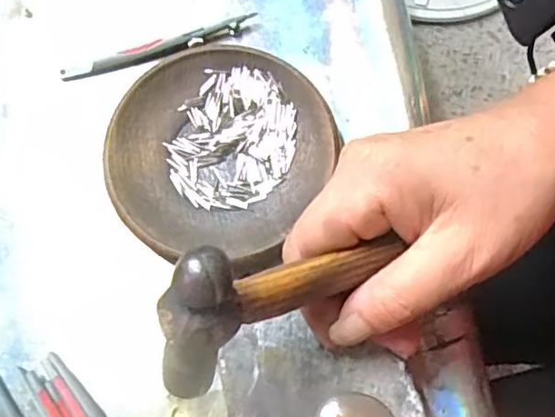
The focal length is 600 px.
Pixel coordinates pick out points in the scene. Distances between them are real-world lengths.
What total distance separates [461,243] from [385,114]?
0.134m

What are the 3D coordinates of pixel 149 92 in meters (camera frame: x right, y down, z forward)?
(-0.065, -0.059, 0.316)

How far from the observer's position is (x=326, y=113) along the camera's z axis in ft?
1.008

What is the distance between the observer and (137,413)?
0.283 metres

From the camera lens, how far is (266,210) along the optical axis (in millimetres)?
302

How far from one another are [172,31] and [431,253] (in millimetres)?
199

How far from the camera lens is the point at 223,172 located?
311mm

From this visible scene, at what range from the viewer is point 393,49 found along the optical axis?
33.5 cm

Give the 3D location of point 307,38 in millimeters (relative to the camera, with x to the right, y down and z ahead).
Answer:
(17, -93, 334)

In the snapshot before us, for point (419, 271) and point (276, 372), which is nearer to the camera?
point (419, 271)

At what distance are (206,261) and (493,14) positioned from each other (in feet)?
2.910

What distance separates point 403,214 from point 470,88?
2.501 ft

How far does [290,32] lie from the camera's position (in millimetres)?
335

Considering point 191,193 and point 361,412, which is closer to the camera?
point 361,412

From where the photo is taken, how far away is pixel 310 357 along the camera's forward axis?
0.819 ft

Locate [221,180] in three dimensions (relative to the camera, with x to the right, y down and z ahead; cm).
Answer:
(-2.8, -1.4, 30.9)

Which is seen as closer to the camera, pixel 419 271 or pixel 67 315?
pixel 419 271

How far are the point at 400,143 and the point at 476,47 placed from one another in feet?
2.582

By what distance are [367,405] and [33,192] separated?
7.93 inches

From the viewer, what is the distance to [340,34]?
0.335m

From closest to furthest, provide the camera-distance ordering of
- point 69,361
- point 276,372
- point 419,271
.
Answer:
point 419,271 → point 276,372 → point 69,361

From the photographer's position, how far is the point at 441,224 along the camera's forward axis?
0.208 metres

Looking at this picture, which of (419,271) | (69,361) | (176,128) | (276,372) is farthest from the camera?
(176,128)
